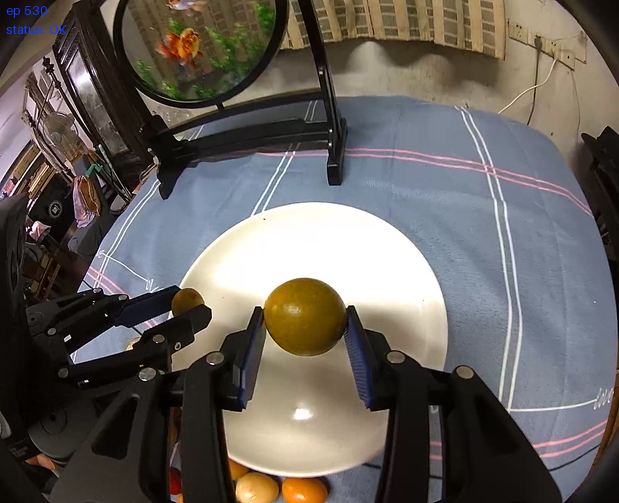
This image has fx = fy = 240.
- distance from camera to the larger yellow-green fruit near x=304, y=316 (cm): 10.3
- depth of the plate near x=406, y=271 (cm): 19.6
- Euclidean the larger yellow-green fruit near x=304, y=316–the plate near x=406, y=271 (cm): 12.9
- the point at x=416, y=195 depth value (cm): 25.3
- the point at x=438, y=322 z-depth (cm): 15.8
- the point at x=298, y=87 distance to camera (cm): 81.7
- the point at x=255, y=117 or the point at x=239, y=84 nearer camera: point at x=239, y=84
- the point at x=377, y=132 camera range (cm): 33.2
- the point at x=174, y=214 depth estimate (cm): 35.7
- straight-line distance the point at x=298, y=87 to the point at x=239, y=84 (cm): 71.4
